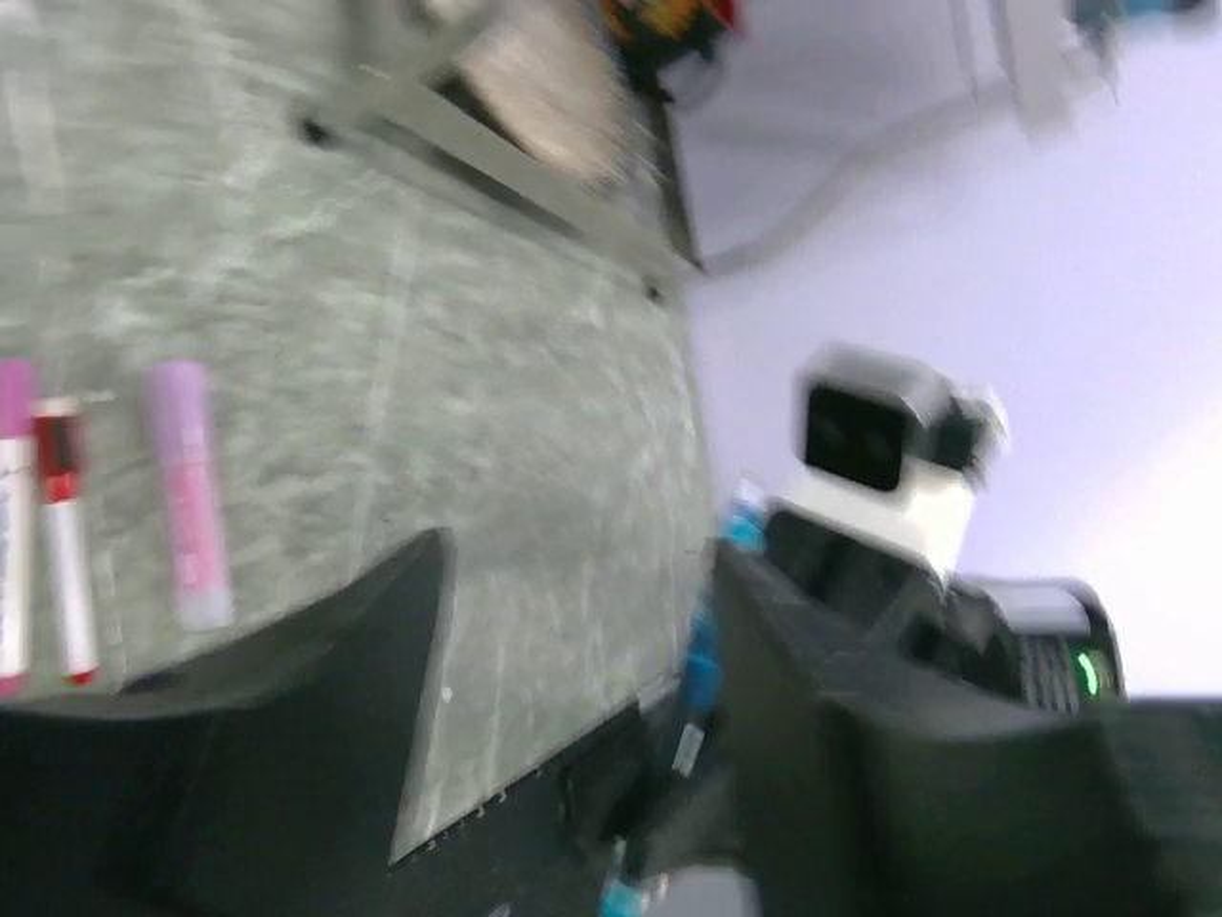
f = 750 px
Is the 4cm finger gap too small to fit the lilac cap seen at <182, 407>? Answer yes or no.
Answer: no
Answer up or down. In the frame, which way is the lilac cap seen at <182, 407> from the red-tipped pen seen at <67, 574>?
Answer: up
